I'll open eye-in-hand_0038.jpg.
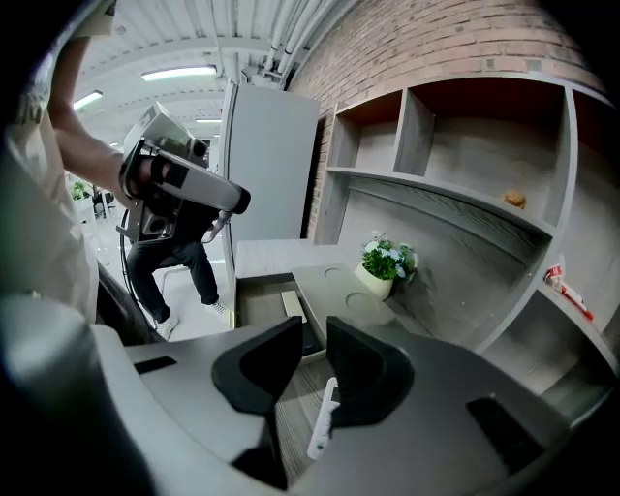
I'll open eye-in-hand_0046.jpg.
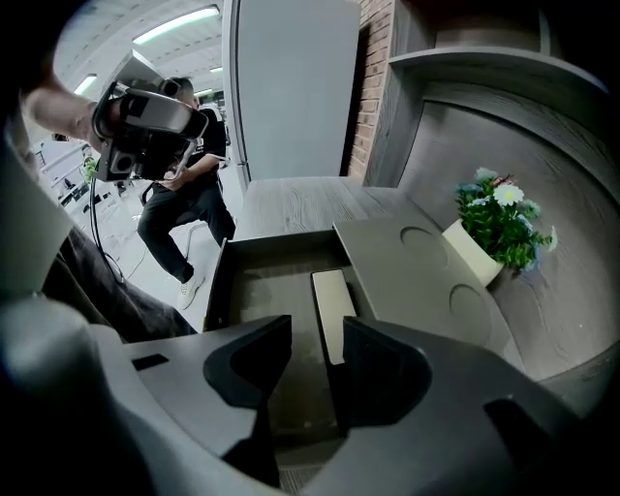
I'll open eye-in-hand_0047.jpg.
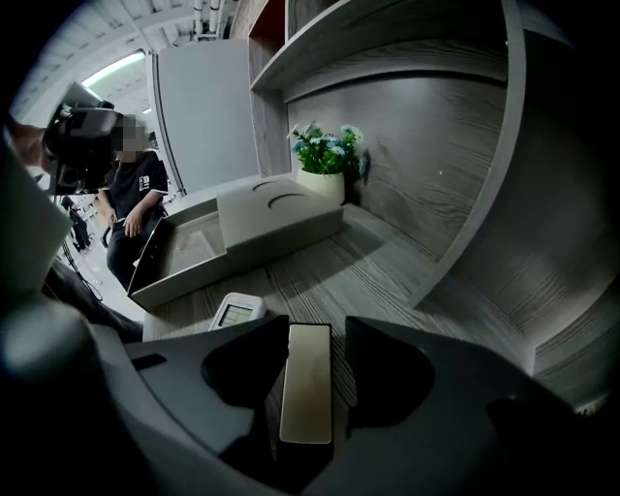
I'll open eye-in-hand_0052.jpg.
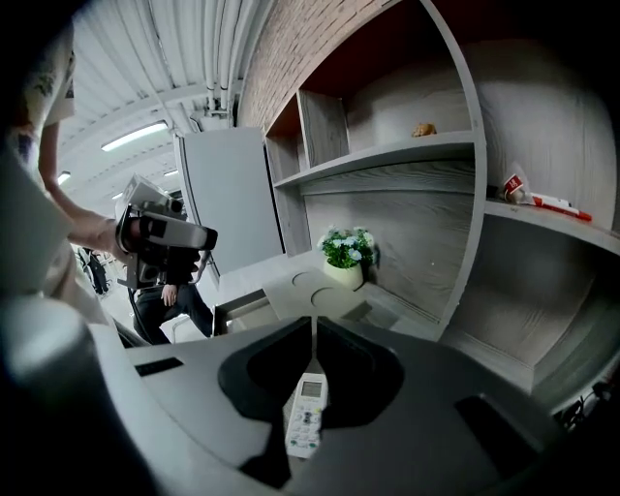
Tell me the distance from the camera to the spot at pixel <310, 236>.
71.9 centimeters or so.

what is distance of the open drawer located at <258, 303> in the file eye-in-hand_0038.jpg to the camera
Looks like 33.0 centimeters.

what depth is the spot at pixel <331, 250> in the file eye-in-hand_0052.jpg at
Approximately 40.3 centimeters.

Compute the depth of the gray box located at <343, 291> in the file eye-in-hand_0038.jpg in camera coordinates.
The depth is 35.8 centimeters.

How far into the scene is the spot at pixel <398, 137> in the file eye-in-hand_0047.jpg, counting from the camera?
About 19.7 centimeters from the camera.

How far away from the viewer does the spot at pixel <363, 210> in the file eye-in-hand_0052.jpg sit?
Around 38.6 centimeters.

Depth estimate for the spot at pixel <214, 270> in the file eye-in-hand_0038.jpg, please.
133.4 centimeters or so.

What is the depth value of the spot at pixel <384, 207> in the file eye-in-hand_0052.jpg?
It's 32.8 centimeters away.

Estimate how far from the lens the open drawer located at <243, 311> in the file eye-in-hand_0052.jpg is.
It's 37.8 centimeters away.

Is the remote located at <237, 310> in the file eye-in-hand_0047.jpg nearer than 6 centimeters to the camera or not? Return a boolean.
False

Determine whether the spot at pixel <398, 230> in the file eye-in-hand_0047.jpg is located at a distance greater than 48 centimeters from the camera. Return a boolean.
False

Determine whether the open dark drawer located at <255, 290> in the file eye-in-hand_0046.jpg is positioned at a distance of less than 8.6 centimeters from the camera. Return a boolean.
False

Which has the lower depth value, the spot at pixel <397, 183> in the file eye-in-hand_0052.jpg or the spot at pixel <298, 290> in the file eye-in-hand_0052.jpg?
The spot at pixel <397, 183> in the file eye-in-hand_0052.jpg sits closer.

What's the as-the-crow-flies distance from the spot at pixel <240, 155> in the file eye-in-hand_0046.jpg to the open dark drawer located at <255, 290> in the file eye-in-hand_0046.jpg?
approx 69.6 centimeters

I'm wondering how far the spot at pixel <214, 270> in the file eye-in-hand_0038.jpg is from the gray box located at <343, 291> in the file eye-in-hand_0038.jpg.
Best guess: 147.6 centimeters.

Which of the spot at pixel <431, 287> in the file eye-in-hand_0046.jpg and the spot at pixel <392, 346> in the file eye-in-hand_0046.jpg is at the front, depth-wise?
Going with the spot at pixel <392, 346> in the file eye-in-hand_0046.jpg.

